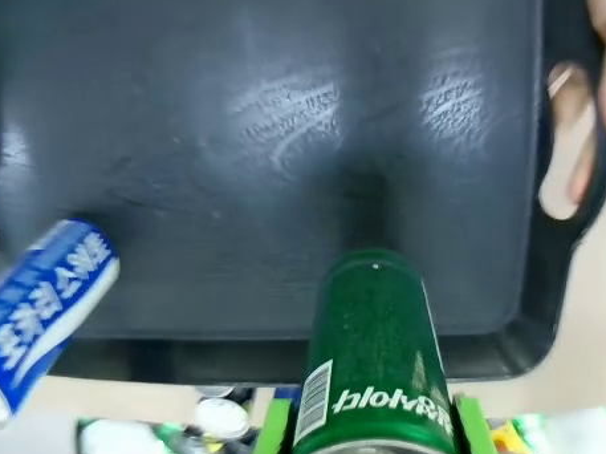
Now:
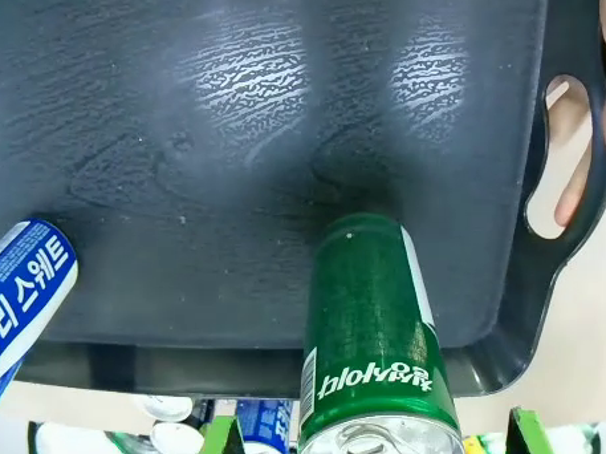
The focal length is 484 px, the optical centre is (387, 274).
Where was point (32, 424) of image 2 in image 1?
[78, 425]
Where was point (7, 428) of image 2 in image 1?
[50, 438]
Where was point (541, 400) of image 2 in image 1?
[570, 381]
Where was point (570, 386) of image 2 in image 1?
[597, 367]
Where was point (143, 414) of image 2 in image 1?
[188, 406]
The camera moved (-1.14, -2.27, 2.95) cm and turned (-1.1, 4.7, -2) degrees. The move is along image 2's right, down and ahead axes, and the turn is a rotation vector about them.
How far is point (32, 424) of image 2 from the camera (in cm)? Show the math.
Match in image 1: (78, 425)
Lens distortion: too large to triangulate
Depth: about 71.3 cm
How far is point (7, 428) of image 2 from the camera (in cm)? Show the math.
Match in image 1: (50, 438)
Lens distortion: too large to triangulate
Depth: about 175.4 cm
